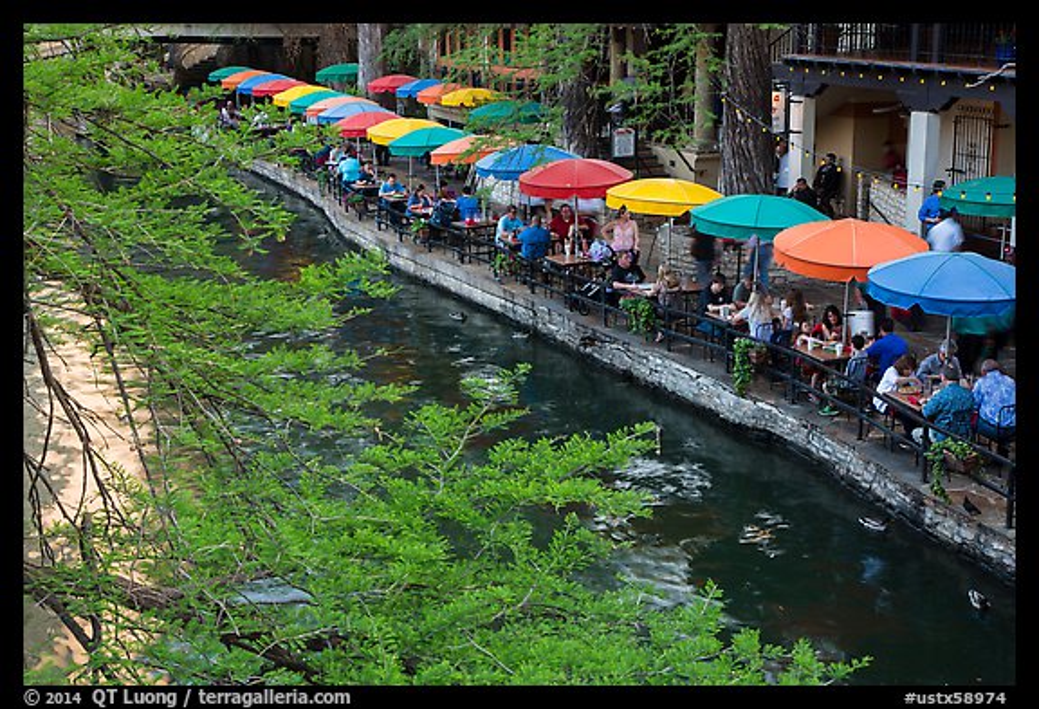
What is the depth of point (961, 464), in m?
12.812
